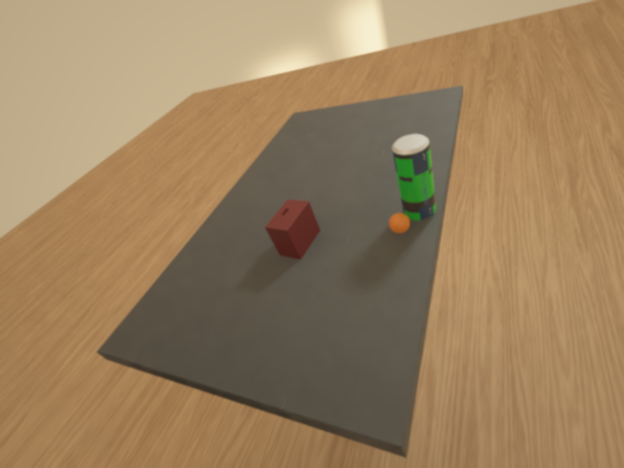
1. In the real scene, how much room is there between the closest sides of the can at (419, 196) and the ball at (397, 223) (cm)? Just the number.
1.0
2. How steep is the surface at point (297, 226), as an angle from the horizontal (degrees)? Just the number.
89
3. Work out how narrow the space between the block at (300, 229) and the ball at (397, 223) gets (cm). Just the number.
13.0
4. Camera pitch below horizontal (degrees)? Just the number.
38
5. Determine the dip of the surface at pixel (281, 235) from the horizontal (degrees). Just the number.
90
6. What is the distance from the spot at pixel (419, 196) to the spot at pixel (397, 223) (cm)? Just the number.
5.4
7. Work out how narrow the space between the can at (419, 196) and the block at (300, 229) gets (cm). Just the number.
15.0
